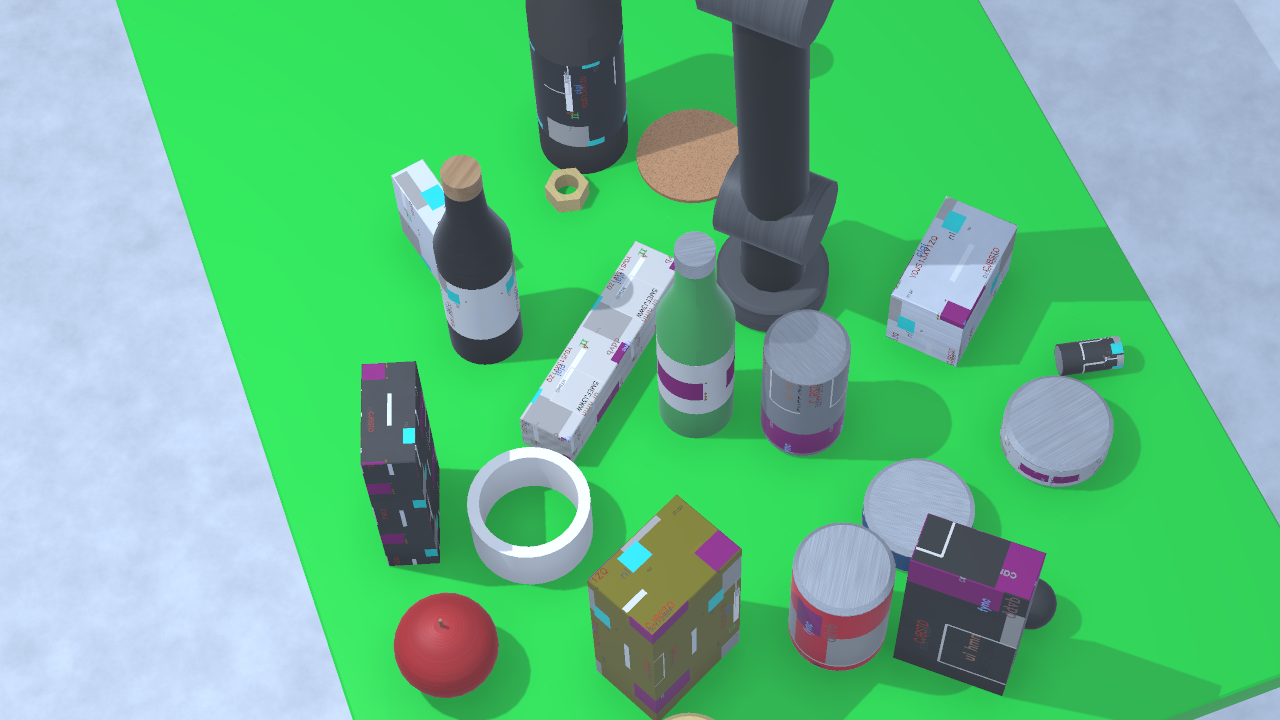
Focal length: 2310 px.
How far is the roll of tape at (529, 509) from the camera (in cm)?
176.6
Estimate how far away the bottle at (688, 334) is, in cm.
171.8
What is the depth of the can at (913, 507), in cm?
185.3
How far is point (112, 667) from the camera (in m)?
2.59
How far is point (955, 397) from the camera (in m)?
1.85
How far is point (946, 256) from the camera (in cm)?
183.8
